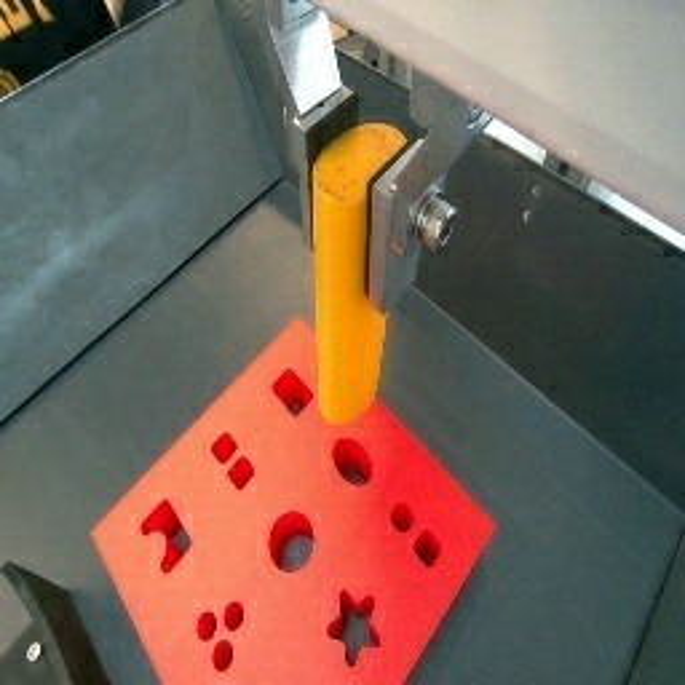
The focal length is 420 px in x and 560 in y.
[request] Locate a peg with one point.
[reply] column 349, row 311
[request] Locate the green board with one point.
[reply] I can't see the green board here.
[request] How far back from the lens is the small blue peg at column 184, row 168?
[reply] I can't see the small blue peg here.
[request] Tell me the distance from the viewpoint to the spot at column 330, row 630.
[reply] 29.9 centimeters.
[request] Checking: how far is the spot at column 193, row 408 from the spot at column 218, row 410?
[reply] 7.2 centimeters.
